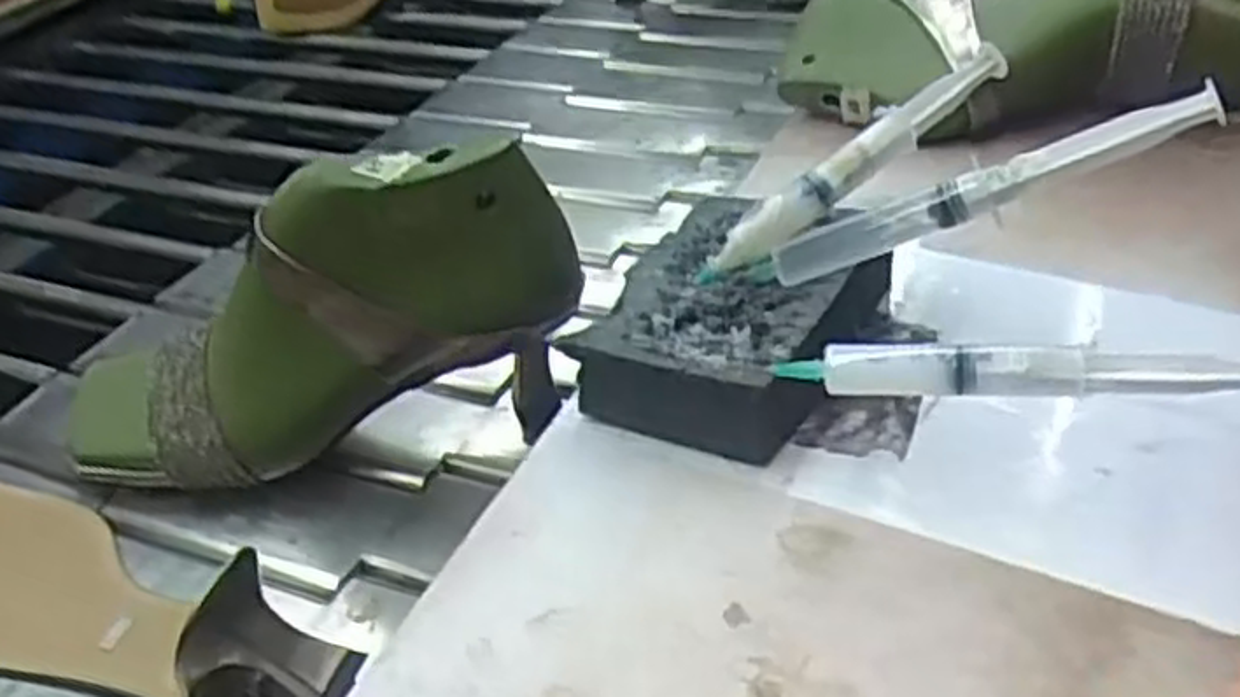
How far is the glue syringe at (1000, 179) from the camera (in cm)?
42.6
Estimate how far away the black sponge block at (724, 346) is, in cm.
46.1
